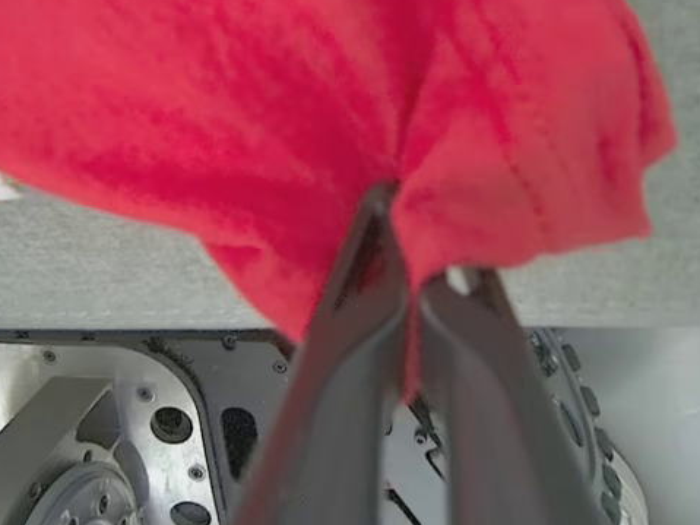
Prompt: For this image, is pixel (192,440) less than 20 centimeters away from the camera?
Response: no

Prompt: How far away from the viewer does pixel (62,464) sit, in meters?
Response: It's roughly 0.39 meters from the lens.

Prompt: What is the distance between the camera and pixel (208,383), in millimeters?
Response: Maybe 419 millimeters.

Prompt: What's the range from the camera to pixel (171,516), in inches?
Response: Maybe 19 inches.

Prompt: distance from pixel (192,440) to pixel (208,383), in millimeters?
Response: I'd say 40 millimeters.

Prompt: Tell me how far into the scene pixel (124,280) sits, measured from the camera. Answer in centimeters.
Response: Approximately 18 centimeters.

